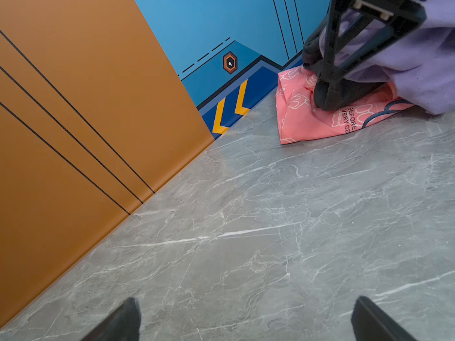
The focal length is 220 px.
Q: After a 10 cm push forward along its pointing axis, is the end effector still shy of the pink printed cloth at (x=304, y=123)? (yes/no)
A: yes
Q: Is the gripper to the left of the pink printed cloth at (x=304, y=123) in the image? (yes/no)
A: yes
